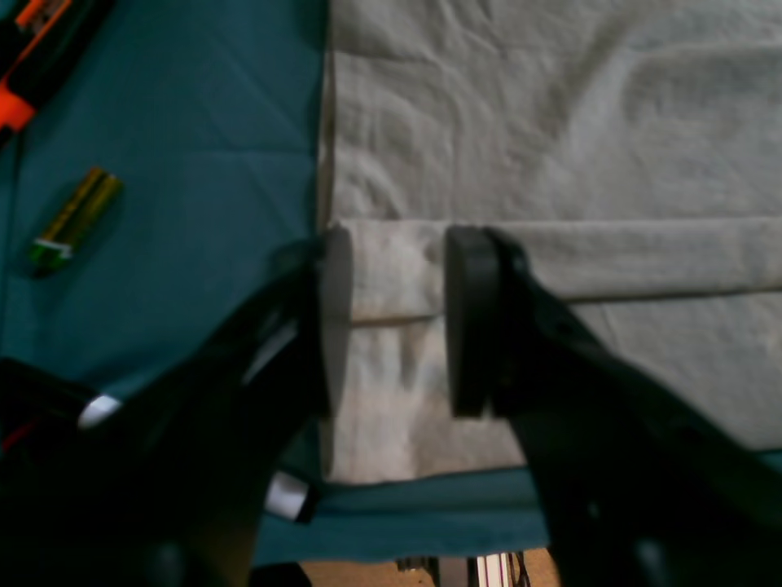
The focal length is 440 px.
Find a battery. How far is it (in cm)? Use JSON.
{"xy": [76, 221], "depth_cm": 20.1}
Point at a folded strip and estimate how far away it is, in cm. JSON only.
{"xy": [617, 260], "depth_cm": 22.9}
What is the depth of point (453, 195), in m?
0.227
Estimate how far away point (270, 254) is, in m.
0.216
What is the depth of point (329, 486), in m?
0.201
